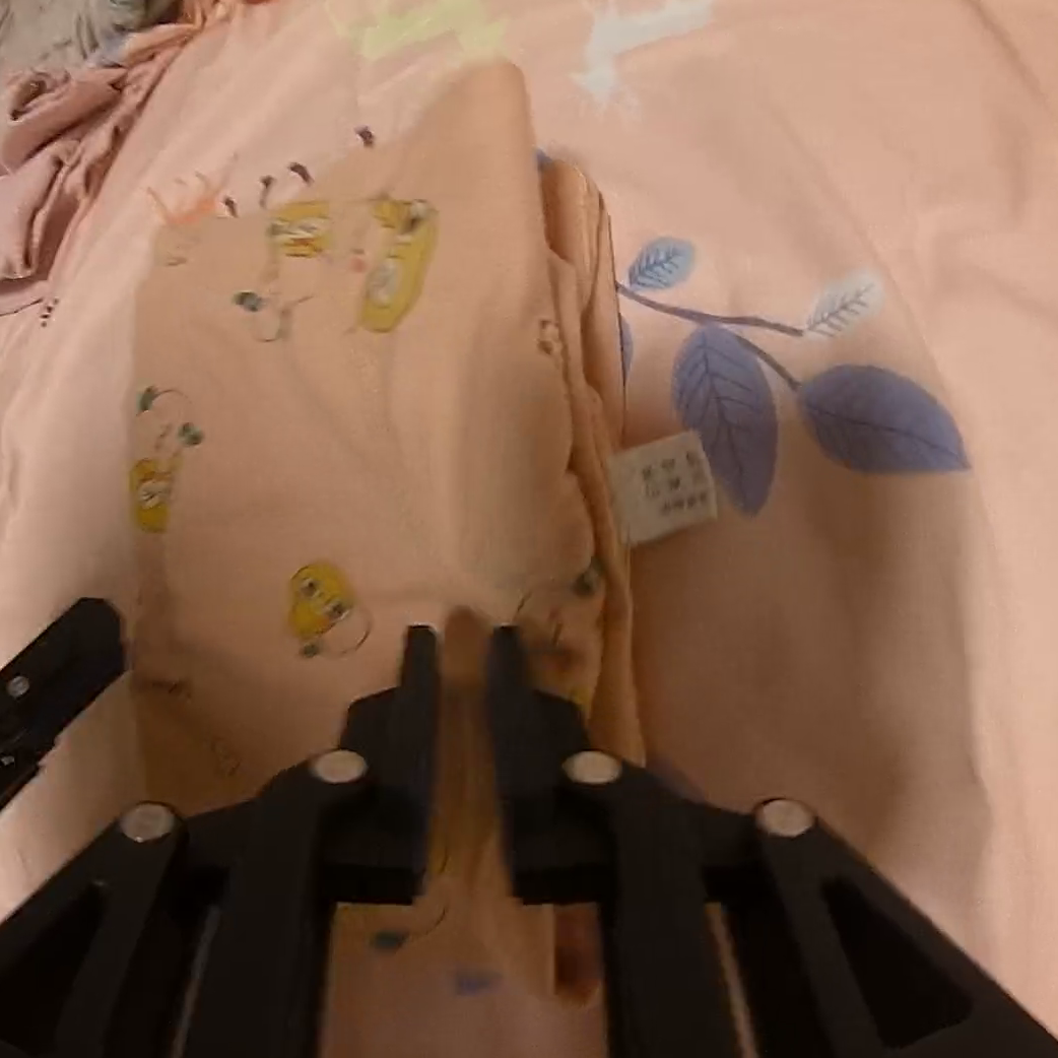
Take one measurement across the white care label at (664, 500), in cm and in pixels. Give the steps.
Real size ~ 2.2 cm
Edge pixels: (646, 444), (675, 531)
Size in pixels = sqrt((675 - 646)**2 + (531 - 444)**2) = 92 px
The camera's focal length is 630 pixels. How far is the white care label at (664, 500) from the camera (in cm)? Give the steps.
Depth = focal length * real size / size in pixels = 630 * 2.2 / 92 = 15.1 cm
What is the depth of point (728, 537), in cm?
13.4
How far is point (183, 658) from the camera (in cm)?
17.8
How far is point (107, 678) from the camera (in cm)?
18.2
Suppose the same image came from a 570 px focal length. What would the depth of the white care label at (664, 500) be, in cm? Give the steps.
Depth = focal length * real size / size in pixels = 570 * 2.2 / 92 = 13.6 cm
